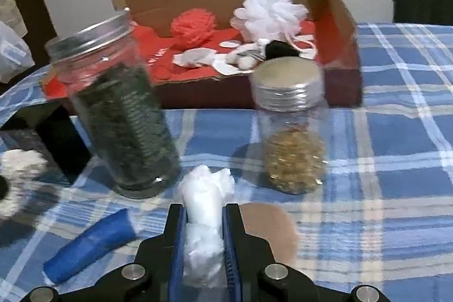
Operator: Seen from the camera, does reaching the blue roll from its left put the hand between the white crumpled soft wad and the blue roll?
Robot: no
Operator: To pan the camera from the tan disc toward the tall dark-filled jar, which way should it not turn, left or right?
Robot: right
Operator: If this photo were flipped upside down, would the tall dark-filled jar appear below the tan disc?
Robot: yes
Operator: To push the tall dark-filled jar toward the tan disc, should I put my hand on the left or right side of the tall dark-filled jar, as seen from the camera?
Robot: left
Operator: If the tall dark-filled jar and the white crumpled soft wad were towed in a line straight toward the camera, would the white crumpled soft wad be in front?
Robot: yes
Operator: To line the blue roll up vertically with the white crumpled soft wad in the picture, must the blue roll slide to the right?
Robot: yes
